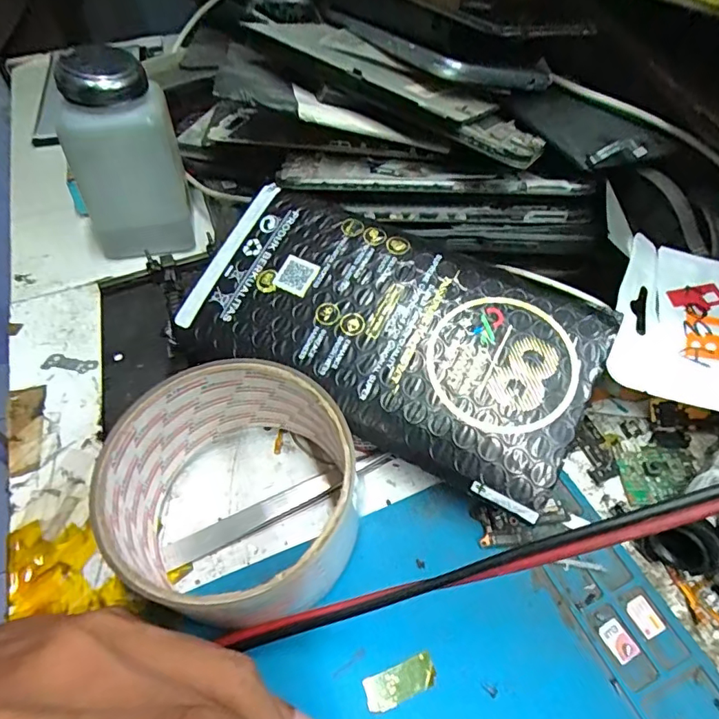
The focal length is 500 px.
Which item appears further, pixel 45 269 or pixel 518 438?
pixel 45 269

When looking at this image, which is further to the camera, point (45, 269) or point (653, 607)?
point (45, 269)

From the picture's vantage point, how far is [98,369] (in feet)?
0.815

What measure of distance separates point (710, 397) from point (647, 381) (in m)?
0.023

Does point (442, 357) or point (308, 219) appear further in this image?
point (308, 219)

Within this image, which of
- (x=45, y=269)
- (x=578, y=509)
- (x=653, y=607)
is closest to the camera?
(x=653, y=607)

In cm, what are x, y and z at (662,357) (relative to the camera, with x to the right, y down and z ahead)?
(12.3, -0.1, 20.2)

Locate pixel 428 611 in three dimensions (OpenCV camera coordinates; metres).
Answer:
(0.025, 0.091, 0.179)

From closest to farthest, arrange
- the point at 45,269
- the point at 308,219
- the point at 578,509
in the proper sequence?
the point at 578,509 < the point at 308,219 < the point at 45,269

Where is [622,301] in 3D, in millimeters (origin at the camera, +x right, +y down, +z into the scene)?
(110, -24, 210)

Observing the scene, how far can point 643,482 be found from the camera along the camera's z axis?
21.5 centimetres

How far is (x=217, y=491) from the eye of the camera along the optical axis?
21.0cm

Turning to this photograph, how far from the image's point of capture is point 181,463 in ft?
0.685

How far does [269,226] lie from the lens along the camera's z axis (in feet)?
0.746

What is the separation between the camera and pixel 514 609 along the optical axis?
18.0cm

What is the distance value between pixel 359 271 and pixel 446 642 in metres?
0.145

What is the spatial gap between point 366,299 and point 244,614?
124 mm

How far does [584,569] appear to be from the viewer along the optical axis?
190 millimetres

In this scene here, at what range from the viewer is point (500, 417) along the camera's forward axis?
187 millimetres

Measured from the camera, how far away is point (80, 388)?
24.3 cm

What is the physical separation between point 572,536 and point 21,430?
23.1 cm
